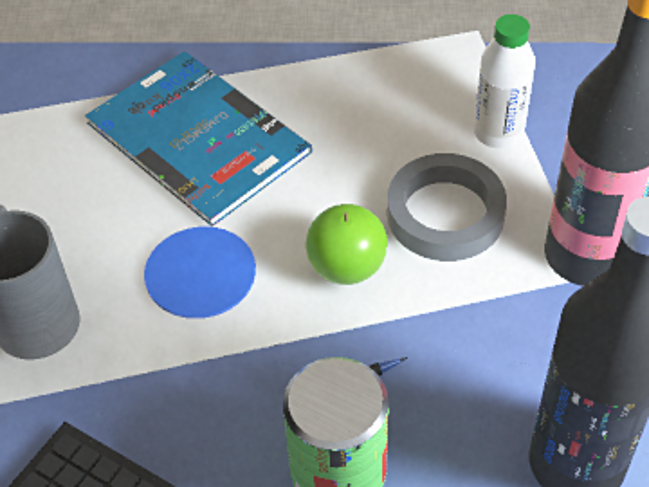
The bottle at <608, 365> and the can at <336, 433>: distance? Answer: Roughly 19.2 cm.
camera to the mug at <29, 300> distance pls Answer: Roughly 90.5 cm.
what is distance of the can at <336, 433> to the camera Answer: Roughly 79.3 cm.
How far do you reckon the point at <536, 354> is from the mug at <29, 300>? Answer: Roughly 40.9 cm.
